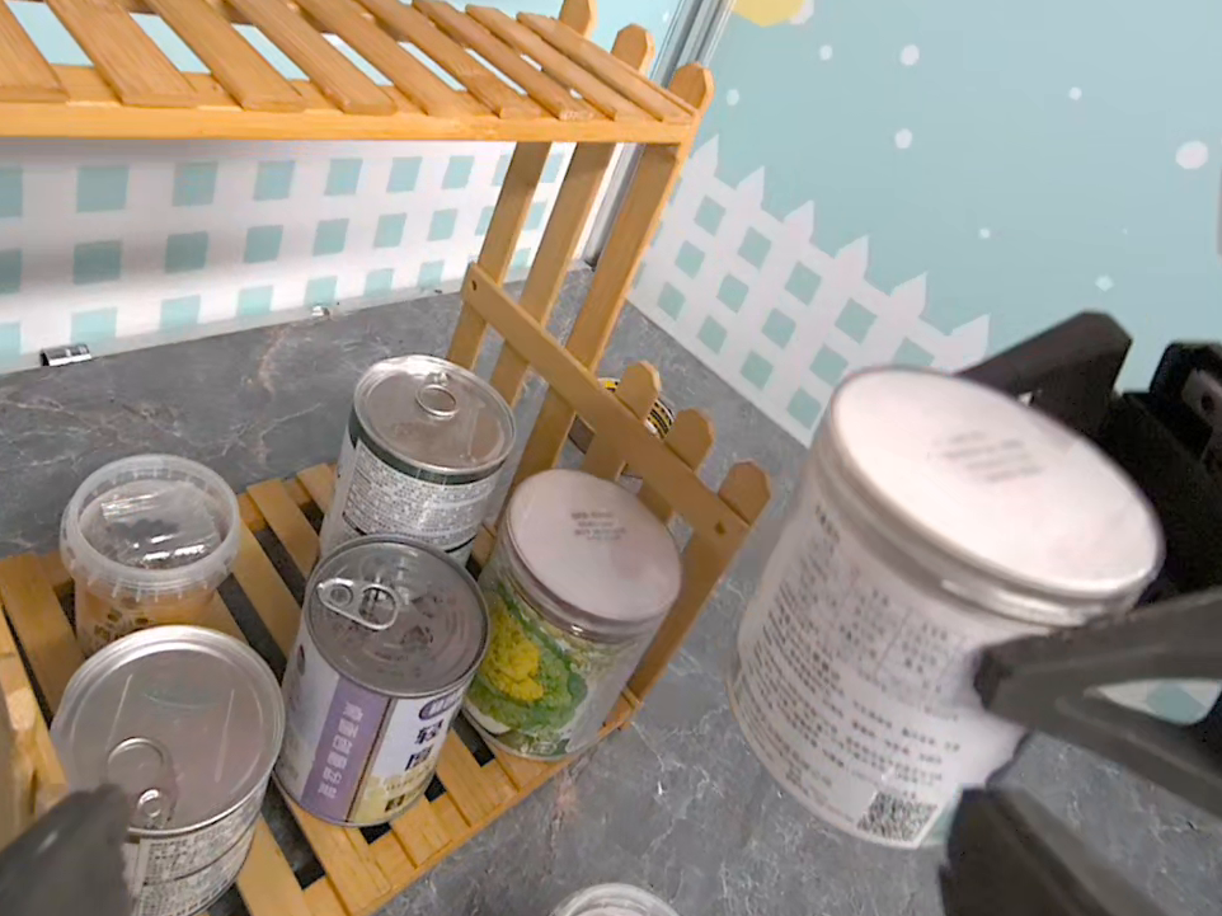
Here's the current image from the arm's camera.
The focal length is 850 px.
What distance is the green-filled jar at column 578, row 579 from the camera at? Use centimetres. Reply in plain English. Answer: In this image, the depth of the green-filled jar at column 578, row 579 is roughly 36.3 cm.
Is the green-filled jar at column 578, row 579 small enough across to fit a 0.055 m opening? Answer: No.
